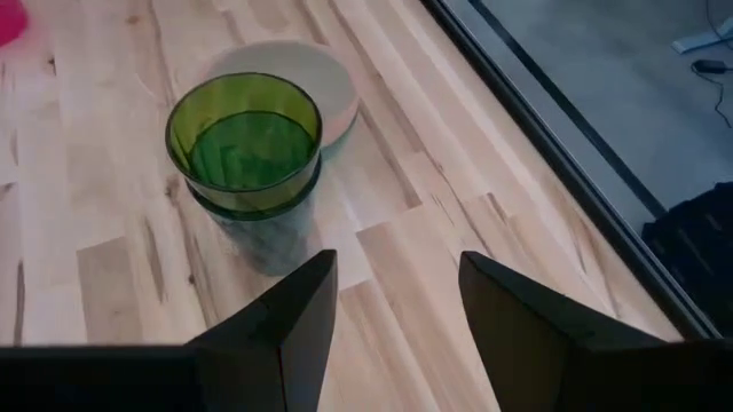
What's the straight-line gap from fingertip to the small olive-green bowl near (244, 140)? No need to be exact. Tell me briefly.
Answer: 19cm, roughly.
